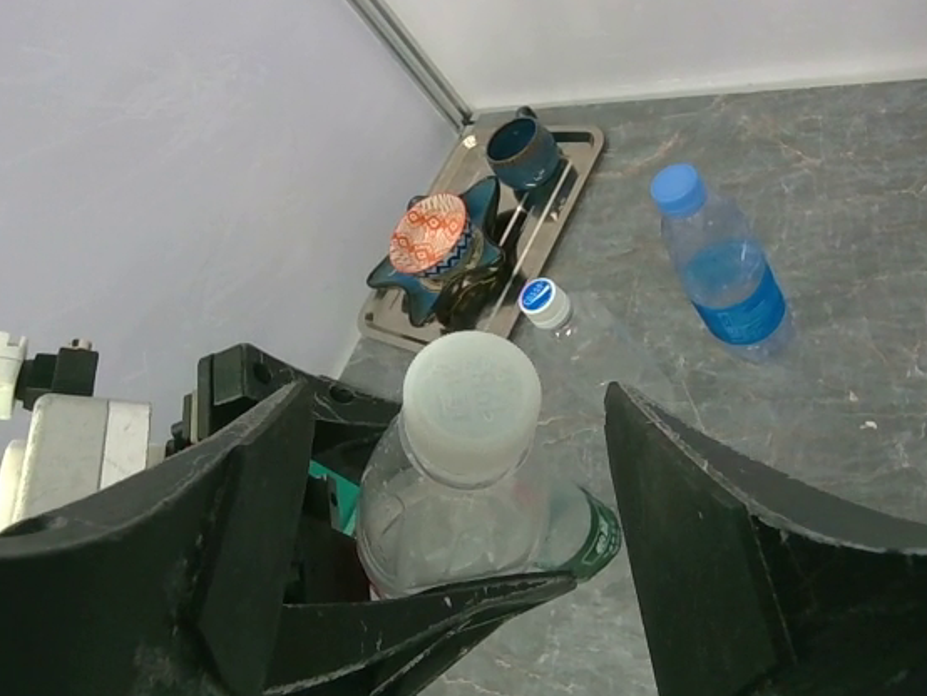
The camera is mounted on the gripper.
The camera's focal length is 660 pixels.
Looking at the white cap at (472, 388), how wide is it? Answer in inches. 1.3in
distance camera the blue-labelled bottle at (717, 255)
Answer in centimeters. 45.7cm
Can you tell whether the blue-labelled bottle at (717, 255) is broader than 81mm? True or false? false
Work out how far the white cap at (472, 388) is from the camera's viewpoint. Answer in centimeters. 15.6cm
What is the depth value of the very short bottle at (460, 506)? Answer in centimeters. 18.8cm
